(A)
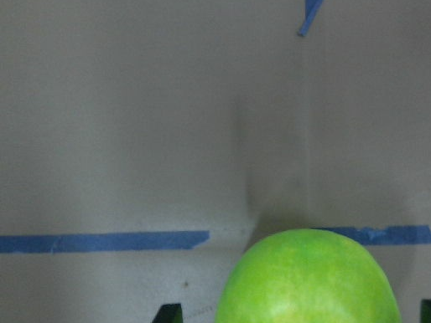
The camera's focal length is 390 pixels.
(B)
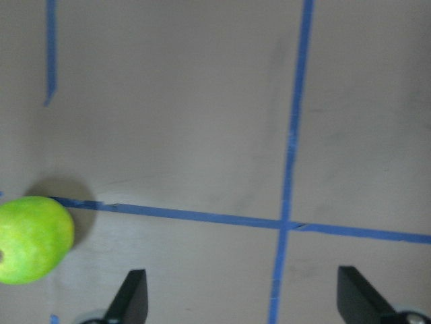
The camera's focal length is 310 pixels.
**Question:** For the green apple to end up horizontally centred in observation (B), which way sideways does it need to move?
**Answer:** Right.

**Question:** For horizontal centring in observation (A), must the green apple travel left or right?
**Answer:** Left.

